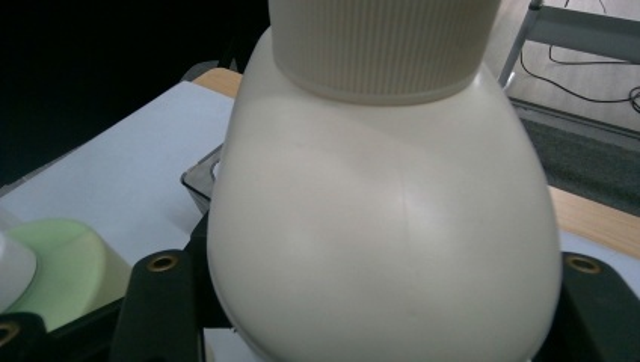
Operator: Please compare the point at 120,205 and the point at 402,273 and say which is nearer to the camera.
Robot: point at 402,273
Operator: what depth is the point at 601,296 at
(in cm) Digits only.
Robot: 6.7
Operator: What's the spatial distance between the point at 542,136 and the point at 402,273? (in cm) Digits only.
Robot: 158.7
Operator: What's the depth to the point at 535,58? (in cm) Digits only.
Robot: 172.3
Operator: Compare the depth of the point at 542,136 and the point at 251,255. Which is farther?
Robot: point at 542,136
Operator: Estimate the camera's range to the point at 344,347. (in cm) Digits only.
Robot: 5.4
